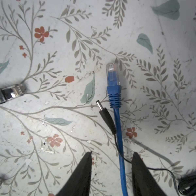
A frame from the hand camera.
how much do we translate the arm in the plane normal to the approach direction to target the barrel plug @ (105, 115)
(in cm) A rough figure will do. Write numbers in words.
=> one centimetre to the left, two centimetres up
In the approach direction, what's the distance between the fingertips and the barrel plug @ (105, 115) in cm? A rough figure will do. Write numbers in words.
=> three centimetres
